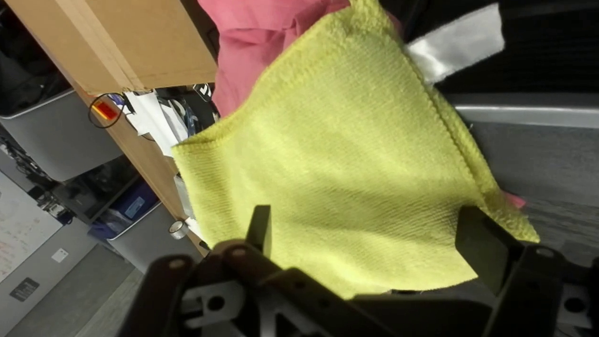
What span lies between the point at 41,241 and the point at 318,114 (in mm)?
4132

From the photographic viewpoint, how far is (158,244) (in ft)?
6.32

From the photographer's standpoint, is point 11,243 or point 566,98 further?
point 11,243

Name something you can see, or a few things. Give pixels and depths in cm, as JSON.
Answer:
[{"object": "yellow cloth", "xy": [327, 154], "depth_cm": 16.2}]

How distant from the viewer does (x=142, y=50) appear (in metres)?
0.39

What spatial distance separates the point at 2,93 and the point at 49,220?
1256mm

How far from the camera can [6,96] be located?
2.81m

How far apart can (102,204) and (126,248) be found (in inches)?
76.51

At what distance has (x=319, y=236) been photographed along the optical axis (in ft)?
0.59

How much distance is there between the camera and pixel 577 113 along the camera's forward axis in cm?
12.9

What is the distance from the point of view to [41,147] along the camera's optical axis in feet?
4.62

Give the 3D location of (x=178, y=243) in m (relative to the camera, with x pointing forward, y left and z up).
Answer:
(2.037, 0.711, -0.438)

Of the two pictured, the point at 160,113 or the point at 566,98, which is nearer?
the point at 566,98

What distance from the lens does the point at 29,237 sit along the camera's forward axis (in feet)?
10.66

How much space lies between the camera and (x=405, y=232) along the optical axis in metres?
0.17

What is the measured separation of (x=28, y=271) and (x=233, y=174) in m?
4.14

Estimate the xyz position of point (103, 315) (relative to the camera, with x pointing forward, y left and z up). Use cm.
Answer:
(331.1, 186.6, -140.0)

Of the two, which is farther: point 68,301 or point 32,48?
point 68,301
